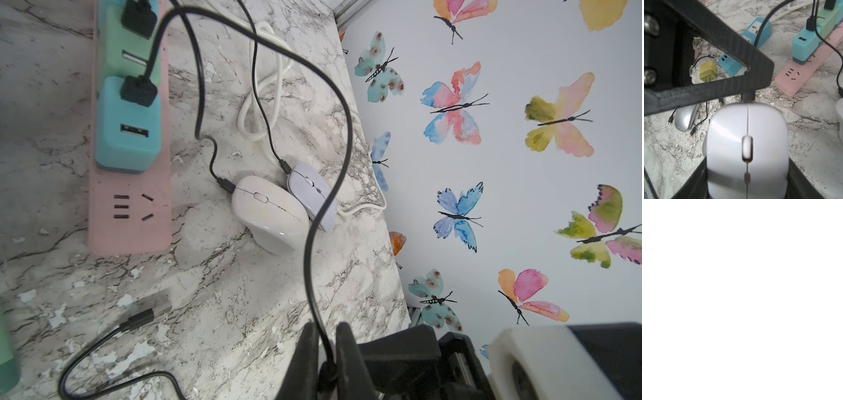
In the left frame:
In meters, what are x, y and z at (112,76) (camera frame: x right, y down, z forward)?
(-0.119, -0.067, 0.126)

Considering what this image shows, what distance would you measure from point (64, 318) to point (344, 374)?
0.619 feet

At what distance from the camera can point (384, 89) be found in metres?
0.554

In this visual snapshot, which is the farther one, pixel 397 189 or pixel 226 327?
pixel 397 189

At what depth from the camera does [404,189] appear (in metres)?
0.567

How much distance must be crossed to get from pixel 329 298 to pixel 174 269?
213 millimetres

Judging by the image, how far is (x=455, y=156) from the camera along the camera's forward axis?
48.9 centimetres

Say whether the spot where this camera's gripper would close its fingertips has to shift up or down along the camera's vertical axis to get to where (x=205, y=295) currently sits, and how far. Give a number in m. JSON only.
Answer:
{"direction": "down", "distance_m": 0.029}

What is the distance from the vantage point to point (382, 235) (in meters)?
0.515

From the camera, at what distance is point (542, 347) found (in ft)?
0.231

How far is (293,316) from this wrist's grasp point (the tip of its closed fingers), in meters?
0.201

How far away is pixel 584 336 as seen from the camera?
0.234ft

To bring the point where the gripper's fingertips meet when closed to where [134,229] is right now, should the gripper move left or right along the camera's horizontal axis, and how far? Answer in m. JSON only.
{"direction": "left", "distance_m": 0.132}

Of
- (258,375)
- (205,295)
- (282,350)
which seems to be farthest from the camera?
(282,350)

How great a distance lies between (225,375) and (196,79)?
278mm

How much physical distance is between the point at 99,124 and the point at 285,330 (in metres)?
0.242

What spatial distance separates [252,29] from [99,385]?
37.6cm

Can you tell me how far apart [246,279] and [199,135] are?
14.7 cm

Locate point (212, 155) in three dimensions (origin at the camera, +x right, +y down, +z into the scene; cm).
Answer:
(-11.7, -4.7, 23.5)

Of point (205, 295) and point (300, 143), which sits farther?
point (300, 143)

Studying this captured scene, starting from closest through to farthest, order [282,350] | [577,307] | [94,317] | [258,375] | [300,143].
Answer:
1. [94,317]
2. [258,375]
3. [282,350]
4. [300,143]
5. [577,307]

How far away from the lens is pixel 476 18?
1.412 ft

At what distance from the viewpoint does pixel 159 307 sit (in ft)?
0.561

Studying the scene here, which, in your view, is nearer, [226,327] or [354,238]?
[226,327]

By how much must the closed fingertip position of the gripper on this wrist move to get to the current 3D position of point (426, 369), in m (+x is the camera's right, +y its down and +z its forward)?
(0.061, 0.041, 0.038)

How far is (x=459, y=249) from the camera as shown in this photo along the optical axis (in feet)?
1.687

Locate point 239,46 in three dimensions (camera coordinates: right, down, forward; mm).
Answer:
(-108, -191, 290)
